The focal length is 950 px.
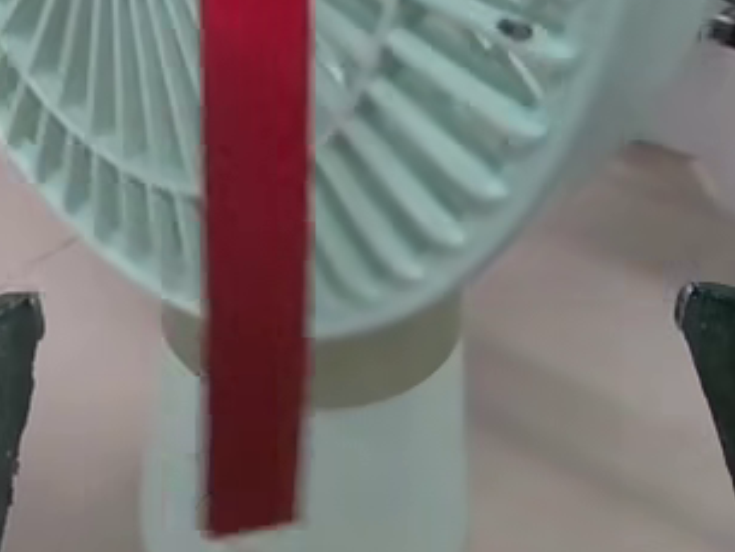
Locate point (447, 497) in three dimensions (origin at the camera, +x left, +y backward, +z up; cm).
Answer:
(-1.9, -23.3, -5.5)

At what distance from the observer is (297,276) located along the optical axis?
0.11 meters

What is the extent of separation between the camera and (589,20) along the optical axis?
9.3 centimetres

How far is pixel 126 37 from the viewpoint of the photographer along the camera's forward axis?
140 mm

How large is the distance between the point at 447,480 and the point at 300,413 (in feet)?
0.41

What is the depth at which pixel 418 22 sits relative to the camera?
0.348 feet

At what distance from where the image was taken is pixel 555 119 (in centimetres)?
9.9

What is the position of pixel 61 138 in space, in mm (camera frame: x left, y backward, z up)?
(52, -157, 23)

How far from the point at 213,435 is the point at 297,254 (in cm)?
2.4

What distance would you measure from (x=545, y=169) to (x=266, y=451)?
4.6 cm

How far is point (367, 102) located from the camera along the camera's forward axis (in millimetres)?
114

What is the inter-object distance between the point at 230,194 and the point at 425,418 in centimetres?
11.7

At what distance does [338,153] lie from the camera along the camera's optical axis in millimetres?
120

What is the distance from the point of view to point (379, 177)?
0.12 metres

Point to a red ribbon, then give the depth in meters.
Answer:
(249, 116), 0.102 meters
